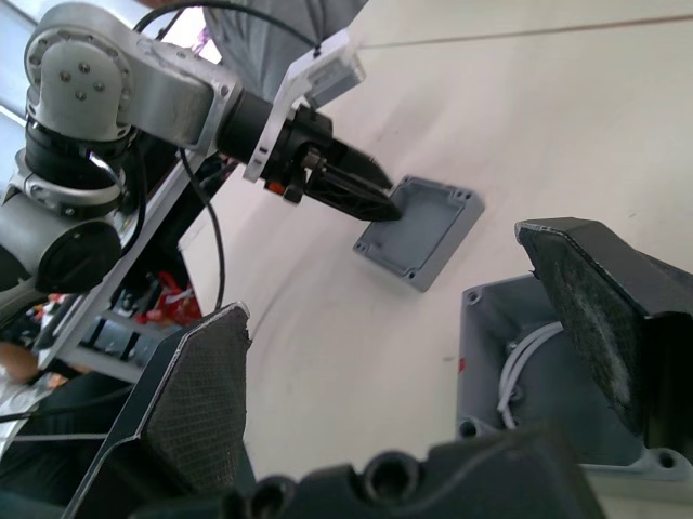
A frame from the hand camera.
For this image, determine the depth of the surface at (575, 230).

The camera is 8.0 cm from the surface at (575, 230).

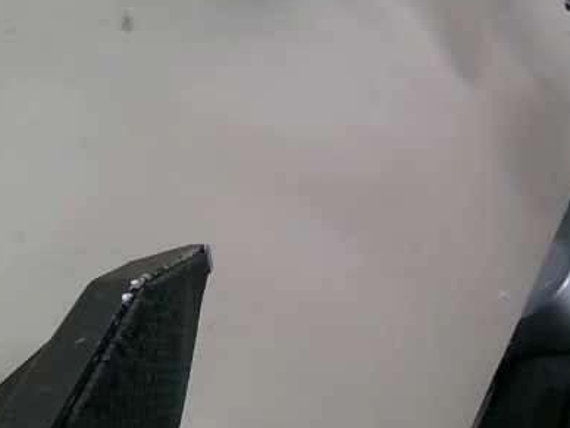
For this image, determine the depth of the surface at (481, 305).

The camera is 17.9 cm from the surface at (481, 305).

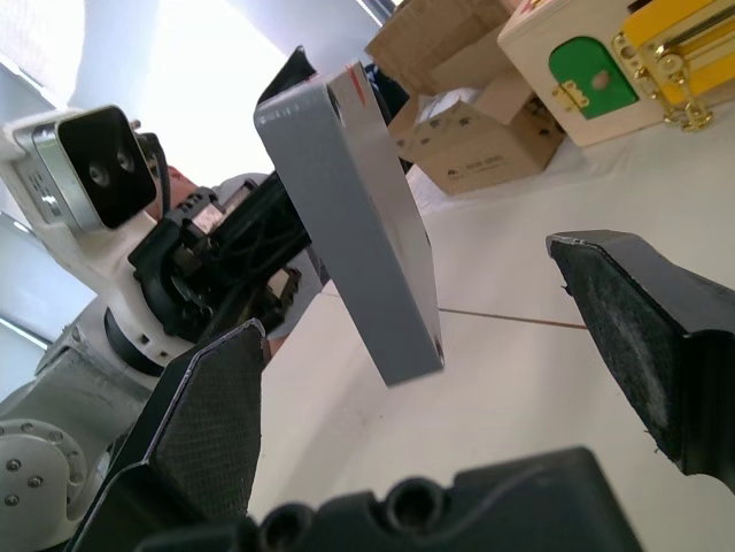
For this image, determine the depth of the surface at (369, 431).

The camera is 32.0 cm from the surface at (369, 431).

